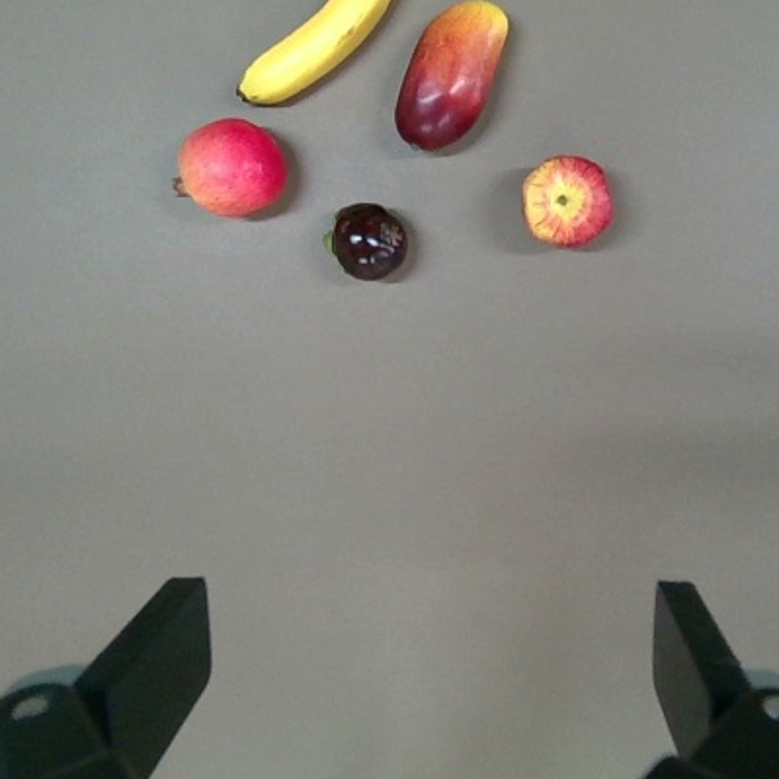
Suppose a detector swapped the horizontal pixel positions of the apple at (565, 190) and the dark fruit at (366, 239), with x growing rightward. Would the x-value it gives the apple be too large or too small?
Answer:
Too small.
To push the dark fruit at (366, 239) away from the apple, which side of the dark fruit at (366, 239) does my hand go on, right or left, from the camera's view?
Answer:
Right.
